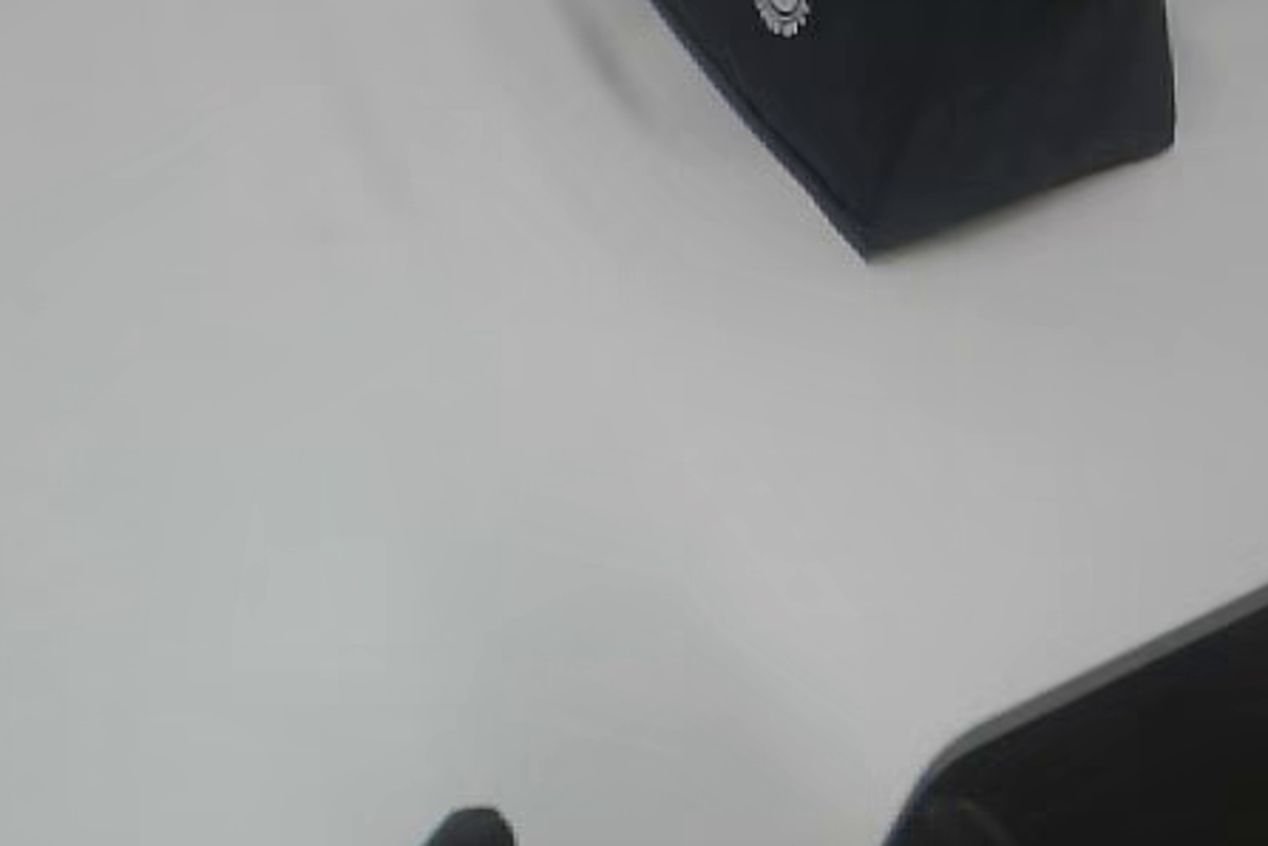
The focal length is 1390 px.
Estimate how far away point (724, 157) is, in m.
0.495
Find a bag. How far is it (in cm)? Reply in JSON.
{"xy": [940, 61], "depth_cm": 40.9}
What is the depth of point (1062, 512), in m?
0.411
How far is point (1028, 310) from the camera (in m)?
0.450
